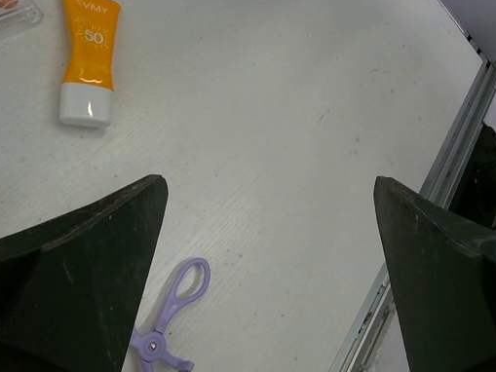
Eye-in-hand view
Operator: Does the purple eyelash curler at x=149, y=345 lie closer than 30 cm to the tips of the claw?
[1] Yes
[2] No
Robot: 1
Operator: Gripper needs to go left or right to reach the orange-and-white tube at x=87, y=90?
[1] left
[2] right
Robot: 1
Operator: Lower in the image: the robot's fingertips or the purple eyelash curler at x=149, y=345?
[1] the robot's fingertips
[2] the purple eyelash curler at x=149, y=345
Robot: 2
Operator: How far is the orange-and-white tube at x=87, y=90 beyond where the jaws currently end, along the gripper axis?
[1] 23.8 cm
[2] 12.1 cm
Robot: 2
